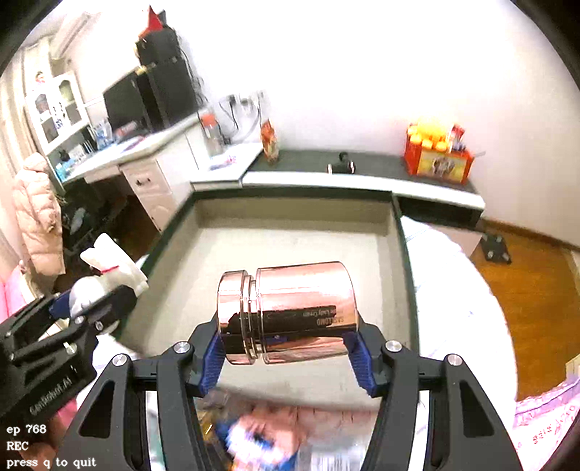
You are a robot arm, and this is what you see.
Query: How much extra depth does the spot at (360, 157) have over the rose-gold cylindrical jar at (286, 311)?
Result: about 0.947 metres
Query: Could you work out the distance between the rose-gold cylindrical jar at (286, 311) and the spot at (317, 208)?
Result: about 0.219 metres
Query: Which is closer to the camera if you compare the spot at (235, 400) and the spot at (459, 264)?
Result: the spot at (235, 400)
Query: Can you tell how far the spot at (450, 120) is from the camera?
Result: about 0.774 metres
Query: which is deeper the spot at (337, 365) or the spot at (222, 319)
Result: the spot at (337, 365)
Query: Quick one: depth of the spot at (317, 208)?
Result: about 0.283 metres
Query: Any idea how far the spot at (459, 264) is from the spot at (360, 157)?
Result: about 0.959 metres
